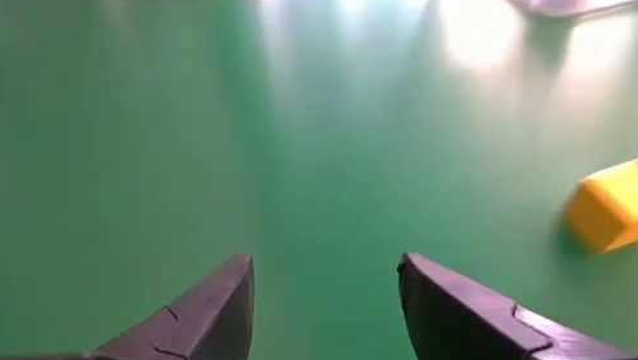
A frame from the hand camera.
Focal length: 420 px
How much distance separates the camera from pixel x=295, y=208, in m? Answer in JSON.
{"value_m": 0.244}
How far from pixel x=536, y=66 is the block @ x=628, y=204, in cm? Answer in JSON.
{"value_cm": 16.1}
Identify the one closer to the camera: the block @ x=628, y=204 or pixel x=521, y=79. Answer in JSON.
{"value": "block @ x=628, y=204"}
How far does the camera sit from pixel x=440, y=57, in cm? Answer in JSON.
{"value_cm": 33.9}
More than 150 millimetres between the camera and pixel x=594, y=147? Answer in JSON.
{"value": true}
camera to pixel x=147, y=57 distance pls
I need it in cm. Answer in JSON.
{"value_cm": 34.3}
